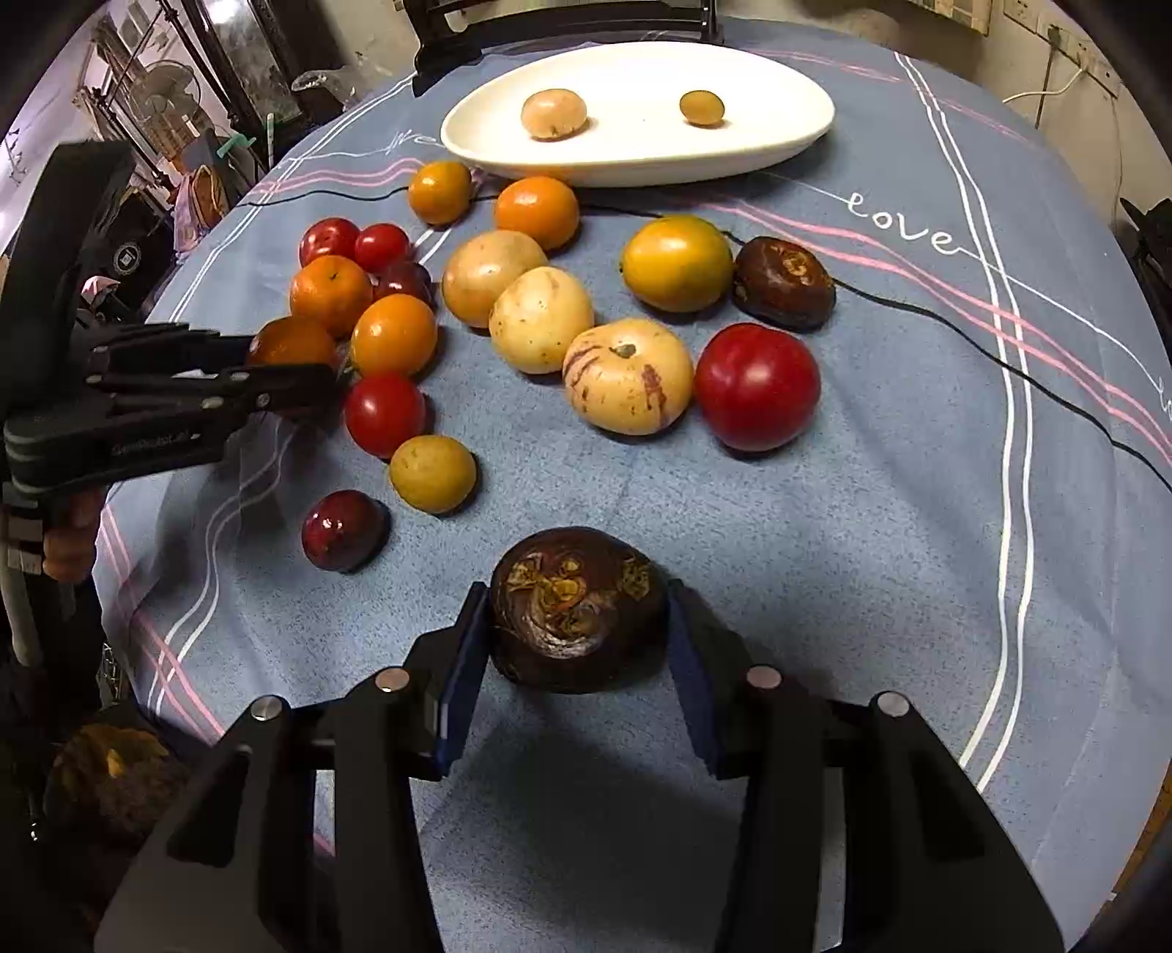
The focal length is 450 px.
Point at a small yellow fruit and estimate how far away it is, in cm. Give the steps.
Position in the image: (433, 471)
Edge pixels: (407, 503), (457, 441)
Apparent size = √((457 - 407)² + (503 - 441)²) = 80 px
Real size ≈ 2.6 cm
Distance from the camera = focal length · real size / apparent size = 450 · 2.6 / 80 = 14.6 cm
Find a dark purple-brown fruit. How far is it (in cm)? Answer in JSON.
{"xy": [579, 603], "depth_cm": 10.4}
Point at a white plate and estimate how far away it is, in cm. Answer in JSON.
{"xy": [636, 140], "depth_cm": 21.4}
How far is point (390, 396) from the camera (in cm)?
15.1
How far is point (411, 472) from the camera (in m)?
0.137
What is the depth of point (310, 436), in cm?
17.7
